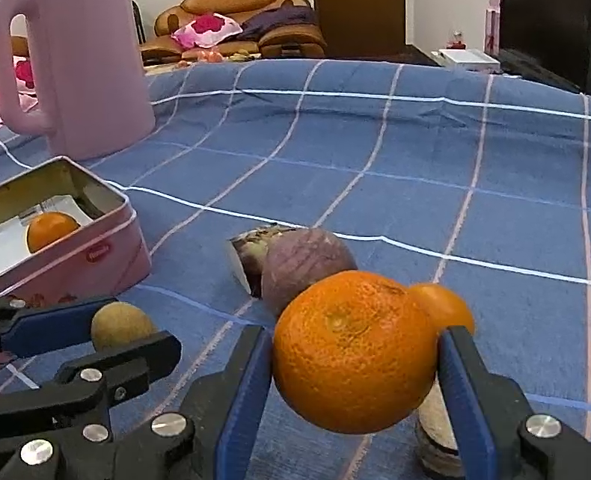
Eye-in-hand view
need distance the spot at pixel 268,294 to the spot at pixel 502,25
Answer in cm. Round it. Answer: 213 cm
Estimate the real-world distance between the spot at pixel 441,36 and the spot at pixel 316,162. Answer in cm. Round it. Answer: 346 cm
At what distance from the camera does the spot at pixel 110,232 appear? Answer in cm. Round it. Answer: 25 cm
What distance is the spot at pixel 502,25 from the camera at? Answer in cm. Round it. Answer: 182 cm
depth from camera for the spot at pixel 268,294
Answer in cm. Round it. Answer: 21 cm
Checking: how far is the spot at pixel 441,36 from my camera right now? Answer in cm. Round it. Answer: 326 cm
